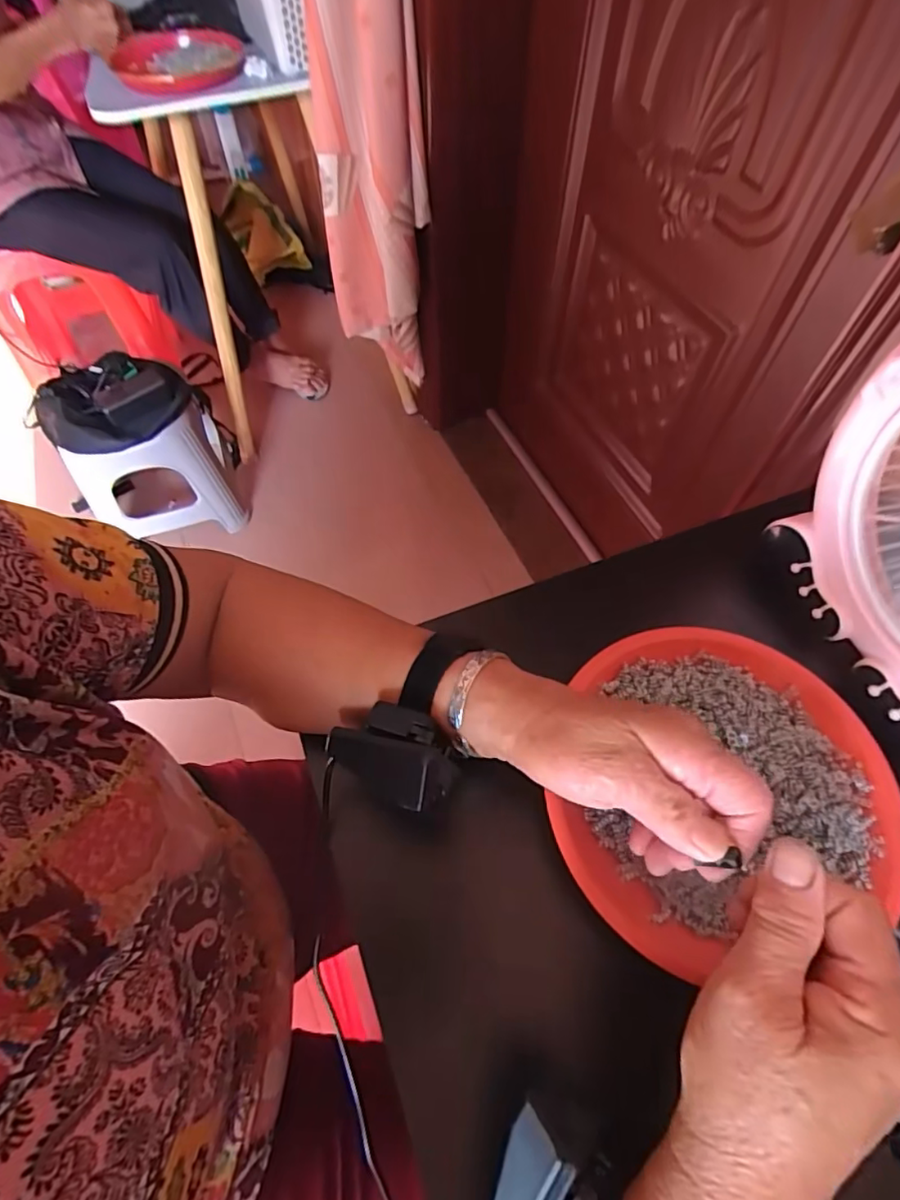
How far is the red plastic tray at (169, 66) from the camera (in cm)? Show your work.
Edge pixels: (109, 67), (245, 56)
True size ≈ 21.3 cm
Size in the image = √((245 - 109)² + (67 - 56)²) = 136 px
Focal length ≈ 570 px
Distance from the camera = focal length · true size / size in the image = 570 · 21.3 / 136 = 89.3 cm
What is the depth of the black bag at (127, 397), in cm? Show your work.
Edge pixels: (36, 425), (182, 375)
True size ≈ 29.0 cm
Size in the image = √((182 - 36)² + (425 - 375)²) = 154 px
Distance from the camera = focal length · true size / size in the image = 570 · 29.0 / 154 = 107.3 cm
